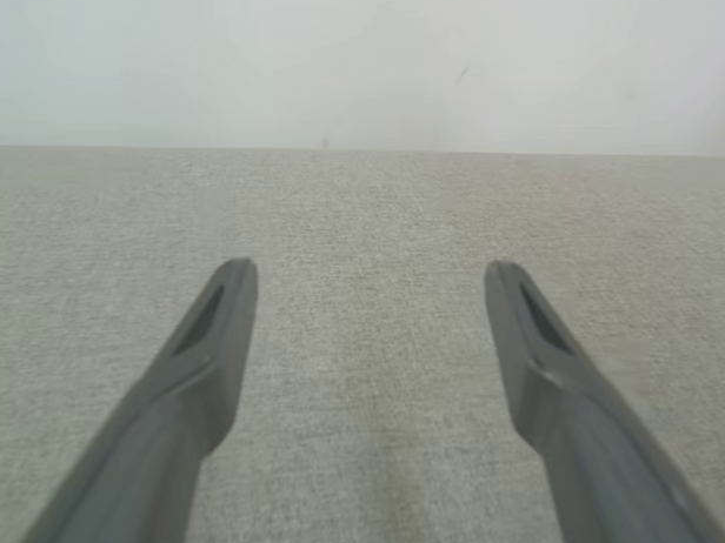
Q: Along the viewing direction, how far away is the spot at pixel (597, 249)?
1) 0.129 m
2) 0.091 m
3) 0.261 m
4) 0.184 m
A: 3) 0.261 m
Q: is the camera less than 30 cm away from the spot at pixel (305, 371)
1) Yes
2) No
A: 1) Yes
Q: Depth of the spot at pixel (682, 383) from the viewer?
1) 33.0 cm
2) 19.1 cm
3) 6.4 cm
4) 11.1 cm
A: 2) 19.1 cm
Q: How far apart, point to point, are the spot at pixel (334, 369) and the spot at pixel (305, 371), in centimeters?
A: 0.9 cm
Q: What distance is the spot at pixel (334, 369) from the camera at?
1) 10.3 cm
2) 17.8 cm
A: 2) 17.8 cm
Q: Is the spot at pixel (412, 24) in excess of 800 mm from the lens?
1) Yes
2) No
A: 2) No
